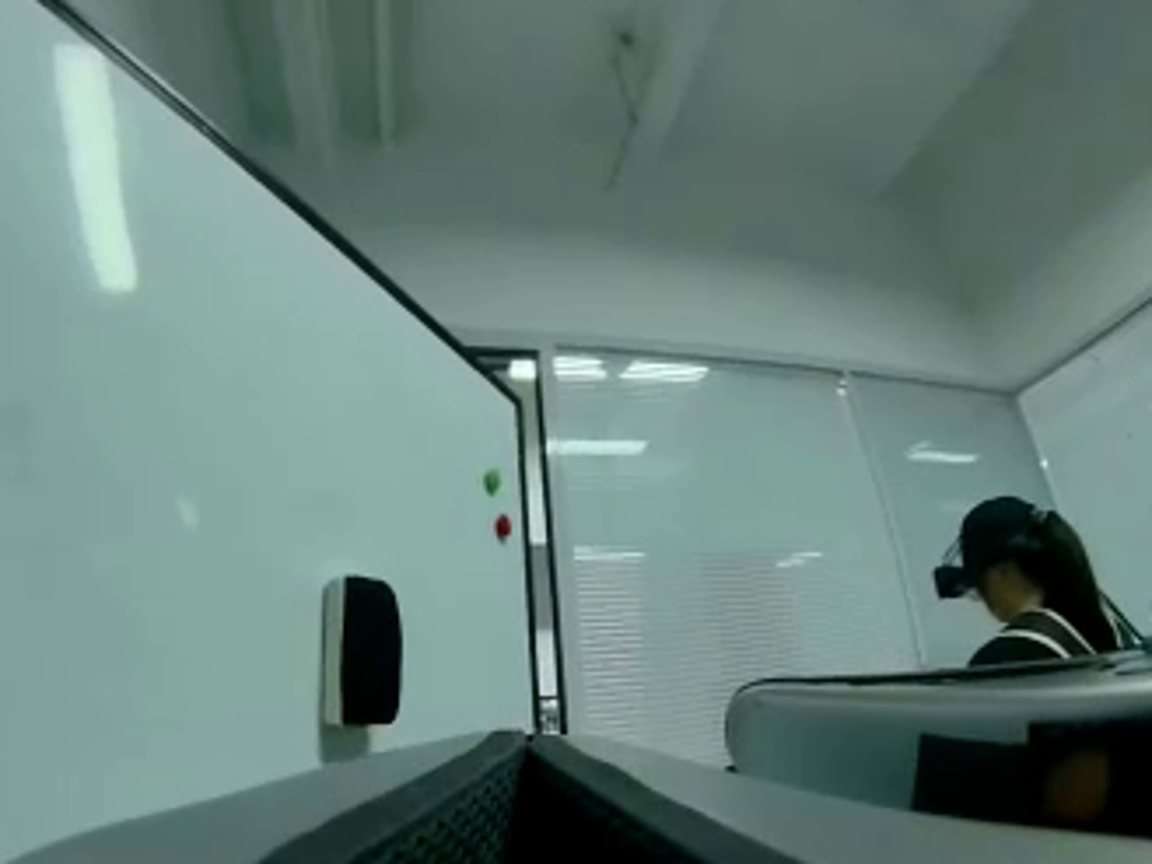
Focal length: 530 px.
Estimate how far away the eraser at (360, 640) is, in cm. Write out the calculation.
Physical size: about 11.1 cm
Opposite edges: (360, 578), (360, 729)
Size in the image = 729 - 578 = 151 px
Depth = focal length * physical size / size in the image = 530 * 11.1 / 151 = 39.0 cm
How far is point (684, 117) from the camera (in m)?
2.169
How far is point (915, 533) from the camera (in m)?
1.759
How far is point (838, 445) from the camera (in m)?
1.846
